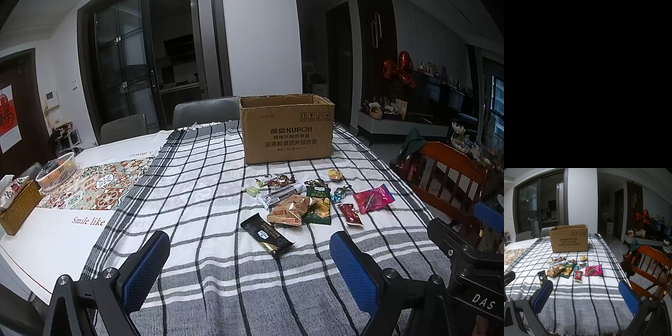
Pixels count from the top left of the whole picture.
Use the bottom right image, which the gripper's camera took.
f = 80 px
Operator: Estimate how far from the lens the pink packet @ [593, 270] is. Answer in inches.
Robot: 12.6
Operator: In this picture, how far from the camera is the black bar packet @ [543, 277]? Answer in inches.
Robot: 11.3
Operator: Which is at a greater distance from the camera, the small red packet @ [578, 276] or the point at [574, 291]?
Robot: small red packet @ [578, 276]
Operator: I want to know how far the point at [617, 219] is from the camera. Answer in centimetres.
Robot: 310.3
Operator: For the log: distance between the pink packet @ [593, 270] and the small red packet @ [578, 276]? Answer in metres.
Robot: 0.068
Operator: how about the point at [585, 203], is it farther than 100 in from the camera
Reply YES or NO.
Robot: NO.
